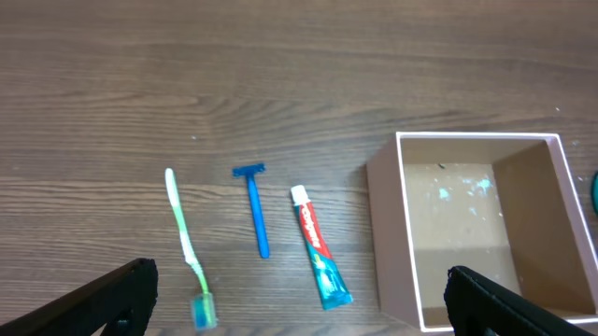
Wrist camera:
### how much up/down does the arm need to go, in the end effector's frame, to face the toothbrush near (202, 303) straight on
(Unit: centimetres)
down: 20.3 cm

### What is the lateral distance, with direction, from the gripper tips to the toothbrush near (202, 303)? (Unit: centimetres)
left: 10.5 cm

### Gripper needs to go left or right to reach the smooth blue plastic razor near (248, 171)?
left

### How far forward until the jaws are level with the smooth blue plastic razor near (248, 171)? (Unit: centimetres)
26.6 cm

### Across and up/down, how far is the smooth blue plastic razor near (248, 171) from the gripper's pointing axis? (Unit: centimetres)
left: 6.4 cm; down: 9.7 cm

